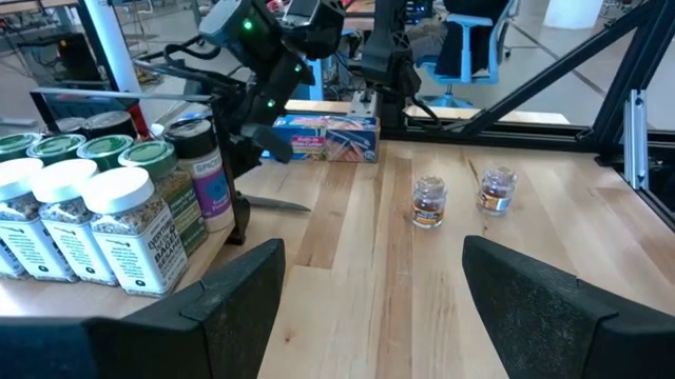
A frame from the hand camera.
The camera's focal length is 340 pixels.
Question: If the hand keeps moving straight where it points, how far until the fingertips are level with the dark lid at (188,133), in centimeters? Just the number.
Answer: 20.7

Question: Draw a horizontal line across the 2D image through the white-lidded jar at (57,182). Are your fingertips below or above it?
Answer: below

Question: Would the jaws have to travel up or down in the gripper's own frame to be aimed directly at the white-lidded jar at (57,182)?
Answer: down

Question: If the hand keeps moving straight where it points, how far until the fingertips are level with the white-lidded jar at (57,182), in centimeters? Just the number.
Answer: 13.9

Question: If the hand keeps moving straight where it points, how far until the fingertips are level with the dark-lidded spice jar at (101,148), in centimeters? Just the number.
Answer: 19.1

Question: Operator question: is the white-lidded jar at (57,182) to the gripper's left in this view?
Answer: yes

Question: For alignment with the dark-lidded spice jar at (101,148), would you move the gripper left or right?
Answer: left

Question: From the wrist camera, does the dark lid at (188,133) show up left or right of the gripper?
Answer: left

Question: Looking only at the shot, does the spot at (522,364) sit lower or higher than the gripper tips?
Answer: lower

